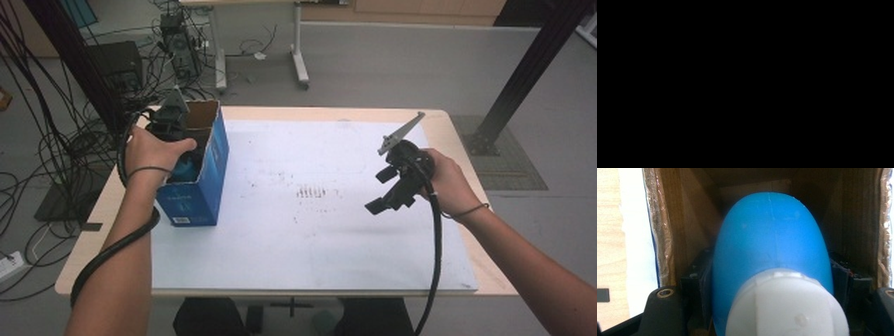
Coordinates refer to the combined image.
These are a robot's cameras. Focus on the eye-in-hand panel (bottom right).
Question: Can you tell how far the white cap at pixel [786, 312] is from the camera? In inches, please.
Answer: 2.0 inches

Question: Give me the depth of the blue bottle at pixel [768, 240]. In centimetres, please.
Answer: 7.3 centimetres

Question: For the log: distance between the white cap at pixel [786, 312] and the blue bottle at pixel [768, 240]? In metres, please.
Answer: 0.031 metres

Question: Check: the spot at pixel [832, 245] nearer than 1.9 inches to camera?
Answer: no

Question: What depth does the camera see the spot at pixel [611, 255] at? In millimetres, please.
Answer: 264 millimetres

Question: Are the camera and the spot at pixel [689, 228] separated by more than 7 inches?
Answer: no

